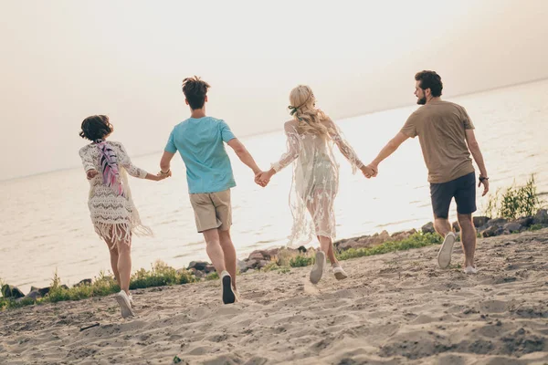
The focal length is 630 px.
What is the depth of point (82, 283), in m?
14.20
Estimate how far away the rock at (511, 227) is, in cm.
1169.5
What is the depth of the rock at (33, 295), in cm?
1209.4
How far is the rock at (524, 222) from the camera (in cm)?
1207.0
